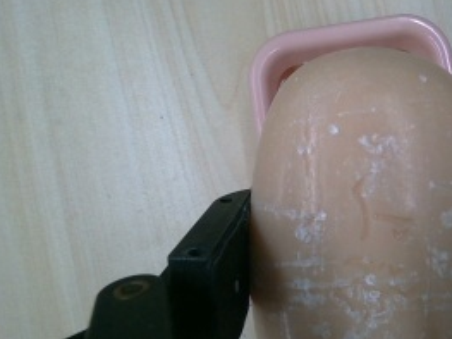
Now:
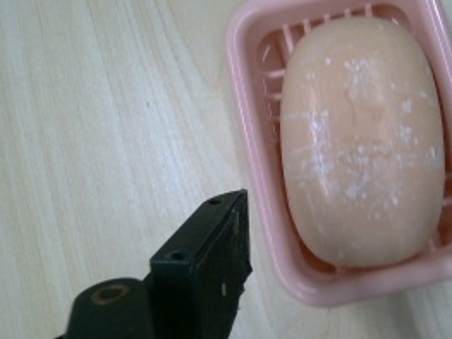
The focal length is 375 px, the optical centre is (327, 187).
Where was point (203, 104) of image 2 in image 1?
[217, 122]
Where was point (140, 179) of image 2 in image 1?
[150, 190]
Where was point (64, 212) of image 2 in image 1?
[73, 216]
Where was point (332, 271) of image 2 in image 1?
hidden
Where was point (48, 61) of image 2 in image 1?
[62, 63]
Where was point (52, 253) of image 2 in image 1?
[60, 255]
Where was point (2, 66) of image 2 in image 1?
[13, 64]
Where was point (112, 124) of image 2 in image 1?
[125, 134]
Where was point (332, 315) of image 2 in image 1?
hidden
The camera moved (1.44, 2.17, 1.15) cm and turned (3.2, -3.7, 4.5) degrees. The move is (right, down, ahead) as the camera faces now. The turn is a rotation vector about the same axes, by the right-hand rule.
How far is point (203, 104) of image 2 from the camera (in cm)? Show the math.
Same point in image 1: (217, 122)
Lens distortion: small
With the camera's turn undone = (217, 122) rotated by (-3.2, 3.7, -4.5) degrees = (240, 152)
Parallax in y = 152 - 104 = 48 px
Pixels from centre = 152 - 187 = -35 px
Depth = (focal length * move down - pixels from centre * move ahead) / parallax = (375 * 2.17 - (-35) * 1.15) / 48 = (813.75 - (-40.25)) / 48 = 854 / 48 = 17.8 cm
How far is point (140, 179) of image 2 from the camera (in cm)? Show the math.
Same point in image 1: (150, 190)
Lens distortion: small
With the camera's turn undone = (150, 190) rotated by (-3.2, 3.7, -4.5) degrees = (180, 223)
Parallax in y = 223 - 179 = 44 px
Pixels from centre = 223 - 187 = 36 px
Depth = (focal length * move down - pixels from centre * move ahead) / parallax = (375 * 2.17 - 36 * 1.15) / 44 = (813.75 - 41.4) / 44 = 772.35 / 44 = 17.6 cm
